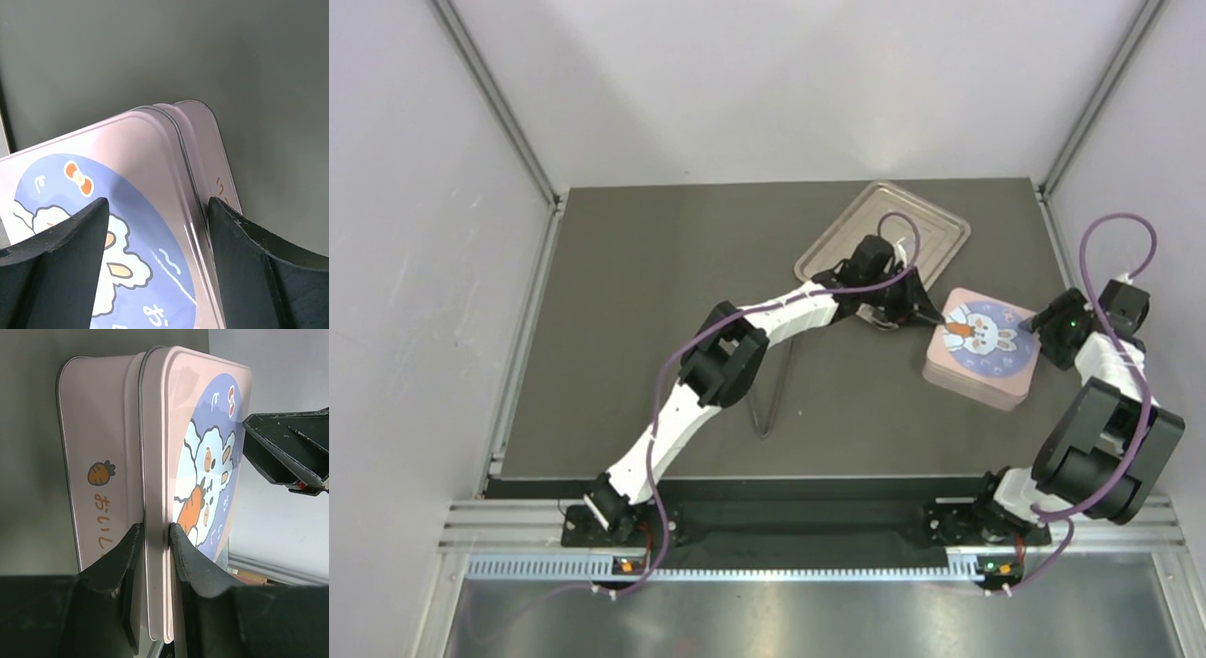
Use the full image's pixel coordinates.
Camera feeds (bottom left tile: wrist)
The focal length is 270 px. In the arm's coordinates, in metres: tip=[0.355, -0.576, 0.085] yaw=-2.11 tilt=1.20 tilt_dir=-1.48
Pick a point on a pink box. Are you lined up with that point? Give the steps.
Pink box: pixel (99, 432)
Where the gripper would land if it went straight down: (81, 514)
Error right in the image ≈ -0.015 m (as if seen from straight overhead; perspective puts the point's pixel right of the landing spot)
Error up in the image ≈ 0.053 m
Image right, in the arm's axes = (cos(yaw), sin(yaw)) = (cos(-2.11), sin(-2.11)) = (-0.513, -0.858)
Image up, in the arm's axes = (-sin(yaw), cos(yaw)) = (0.858, -0.513)
Move = error right × image right + error up × image up = -0.015 × (-0.513, -0.858) + 0.053 × (0.858, -0.513) = (0.053, -0.014) m
Goal = tip + move = (0.355, -0.576) + (0.053, -0.014) = (0.408, -0.590) m
Length of the move = √(0.053² + (-0.014)²) = 0.055 m
Lined up (within 0.02 m)? 0.055 ≥ 0.02, so no
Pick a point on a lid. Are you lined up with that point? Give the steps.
Lid: pixel (206, 446)
Where the gripper would land if it went straight down: (81, 514)
Error right in the image ≈ 0.044 m
Error up in the image ≈ 0.041 m
Image right, in the arm's axes = (cos(yaw), sin(yaw)) = (cos(-2.11), sin(-2.11)) = (-0.513, -0.858)
Image up, in the arm's axes = (-sin(yaw), cos(yaw)) = (0.858, -0.513)
Move = error right × image right + error up × image up = 0.044 × (-0.513, -0.858) + 0.041 × (0.858, -0.513) = (0.013, -0.059) m
Goal = tip + move = (0.355, -0.576) + (0.013, -0.059) = (0.368, -0.635) m
Length of the move = √(0.013² + (-0.059)²) = 0.060 m
Lined up (within 0.02 m)? 0.060 ≥ 0.02, so no
